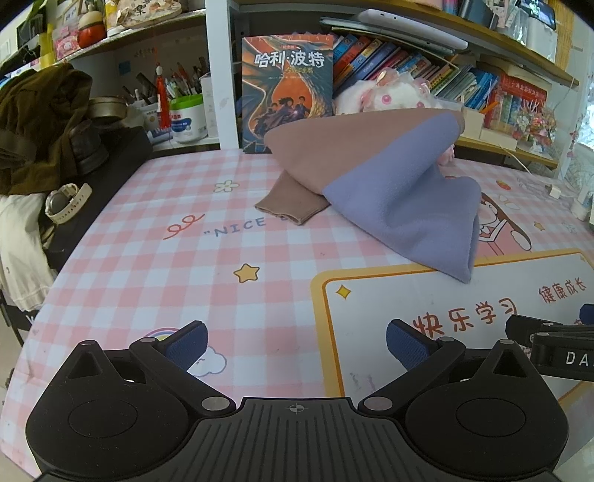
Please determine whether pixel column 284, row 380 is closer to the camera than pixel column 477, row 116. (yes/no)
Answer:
Yes
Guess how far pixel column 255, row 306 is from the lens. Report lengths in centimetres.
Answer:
24.3 cm
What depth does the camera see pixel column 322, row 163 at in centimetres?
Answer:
34.4 cm
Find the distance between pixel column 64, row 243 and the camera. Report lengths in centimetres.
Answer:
29.7 cm
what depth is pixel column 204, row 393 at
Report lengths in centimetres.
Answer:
6.4 cm
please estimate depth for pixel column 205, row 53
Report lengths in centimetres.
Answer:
56.6 cm
